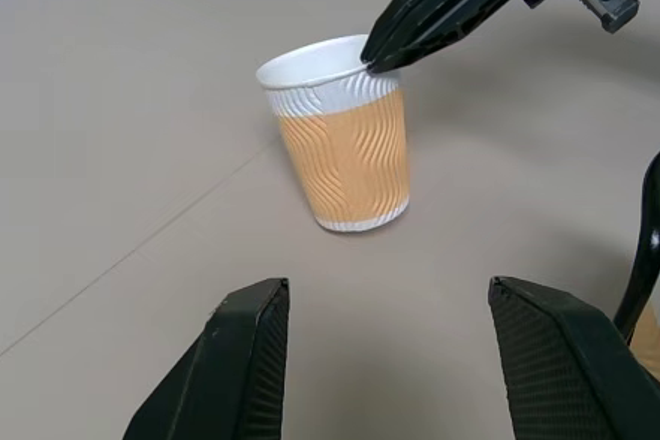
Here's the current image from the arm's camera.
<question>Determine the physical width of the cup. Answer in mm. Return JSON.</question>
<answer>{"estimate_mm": 64}</answer>
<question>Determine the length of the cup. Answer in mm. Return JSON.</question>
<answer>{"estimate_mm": 101}</answer>
